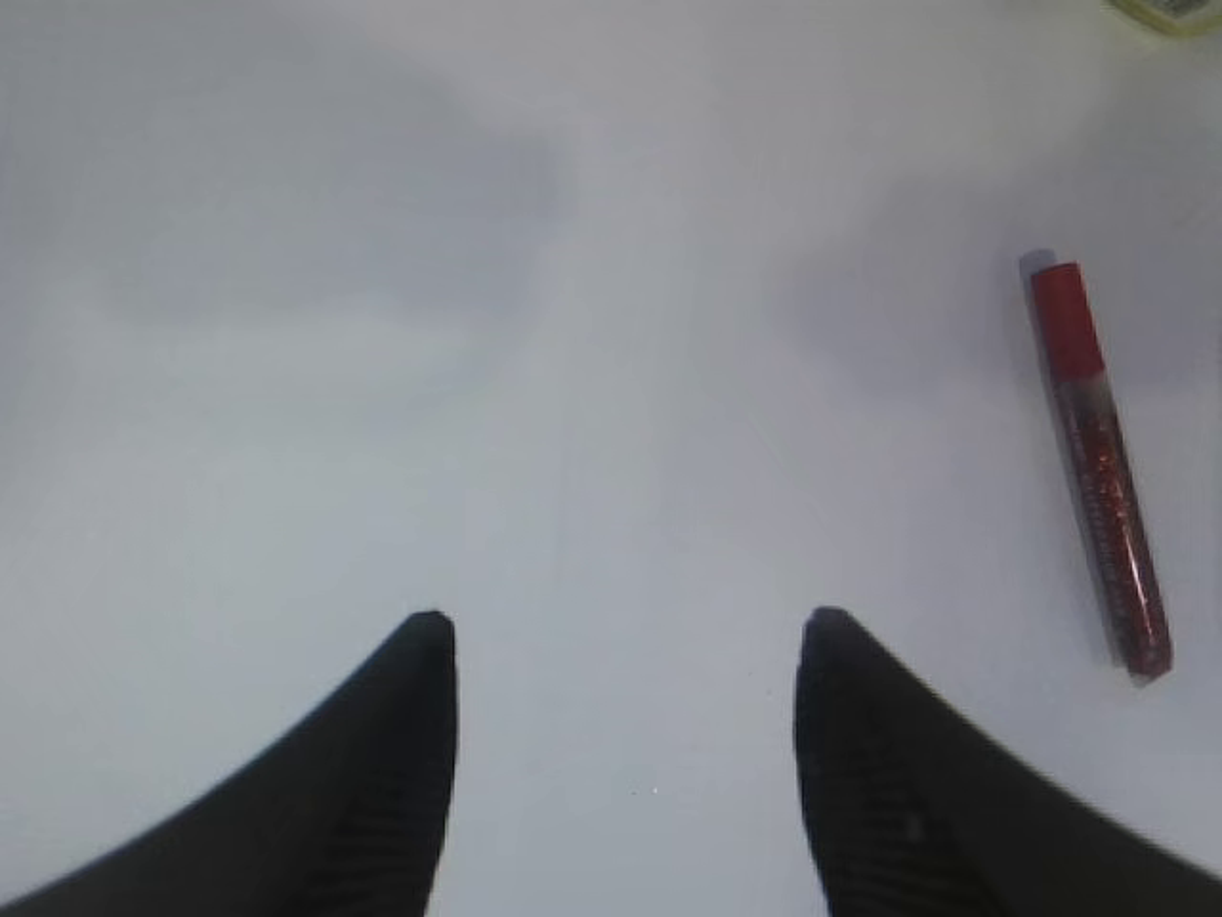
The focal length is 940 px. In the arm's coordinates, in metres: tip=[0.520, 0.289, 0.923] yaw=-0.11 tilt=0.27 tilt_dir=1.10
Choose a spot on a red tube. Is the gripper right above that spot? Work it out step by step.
Red tube: at (1058, 291)
Spot straight below the gripper: (570, 477)
Gap right in the image ~ 0.138 m
Gap up in the image ~ 0.054 m
Image right, in the arm's axes = (cos(yaw), sin(yaw)) = (cos(-0.11), sin(-0.11)) = (0.994, -0.110)
Image up, in the arm's axes = (-sin(yaw), cos(yaw)) = (0.110, 0.994)
Move = gap right * image right + gap up * image up = 0.138 * (0.994, -0.110) + 0.054 * (0.110, 0.994) = (0.143, 0.038) m
Goal = tip + move = (0.520, 0.289) + (0.143, 0.038) = (0.663, 0.327) m
Distance to move = sqrt(0.143**2 + 0.038**2) = 0.148 m
Lined up (within 0.02 m)? 0.148 >= 0.02, so no
